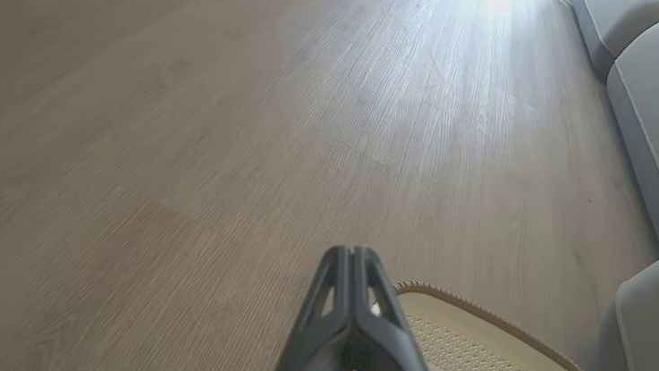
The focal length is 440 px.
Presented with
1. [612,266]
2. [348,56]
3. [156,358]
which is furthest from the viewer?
[348,56]

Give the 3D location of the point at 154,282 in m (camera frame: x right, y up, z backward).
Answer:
(-0.215, -0.119, -0.547)

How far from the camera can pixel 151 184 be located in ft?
2.114

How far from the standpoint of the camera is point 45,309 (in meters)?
0.489

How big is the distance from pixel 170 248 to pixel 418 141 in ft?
1.896

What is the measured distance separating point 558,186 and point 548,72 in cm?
71.1

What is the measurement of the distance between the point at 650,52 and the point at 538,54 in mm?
398

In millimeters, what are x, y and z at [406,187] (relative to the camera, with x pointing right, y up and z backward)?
(146, -4, -834)

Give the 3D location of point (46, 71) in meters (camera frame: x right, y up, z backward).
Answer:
(-0.448, 0.180, -0.724)

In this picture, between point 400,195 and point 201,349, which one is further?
point 400,195

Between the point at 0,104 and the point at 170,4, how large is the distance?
1.444 feet

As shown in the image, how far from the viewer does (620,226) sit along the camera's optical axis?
1.030m

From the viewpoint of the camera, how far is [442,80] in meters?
1.210

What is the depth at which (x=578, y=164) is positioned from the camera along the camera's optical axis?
117.0 cm

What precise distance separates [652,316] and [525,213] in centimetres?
37.6

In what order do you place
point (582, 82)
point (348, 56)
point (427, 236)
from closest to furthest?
point (427, 236) → point (348, 56) → point (582, 82)

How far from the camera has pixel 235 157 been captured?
0.734m

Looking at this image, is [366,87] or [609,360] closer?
[609,360]

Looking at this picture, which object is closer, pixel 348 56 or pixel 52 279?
pixel 52 279

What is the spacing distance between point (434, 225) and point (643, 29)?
145.7 centimetres

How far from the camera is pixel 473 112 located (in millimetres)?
1152

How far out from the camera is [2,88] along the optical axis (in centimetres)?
67.2

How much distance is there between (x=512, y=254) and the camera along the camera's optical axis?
2.664ft
